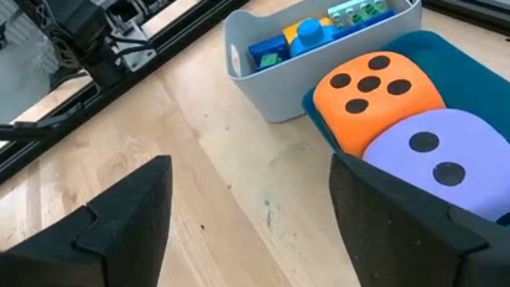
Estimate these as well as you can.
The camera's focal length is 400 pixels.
The Euclidean distance from the gripper fingertips to the orange die at (378, 90) is 9 in.
Measured at the fingertips, my distance to the purple die at (441, 150) is 7 in.
